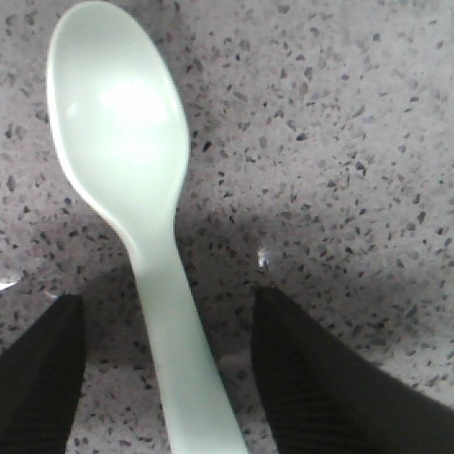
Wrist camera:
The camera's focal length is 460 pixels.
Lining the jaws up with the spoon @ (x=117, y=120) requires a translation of 12 millimeters left and 50 millimeters up.
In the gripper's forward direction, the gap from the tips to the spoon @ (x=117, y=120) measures 11 millimeters.
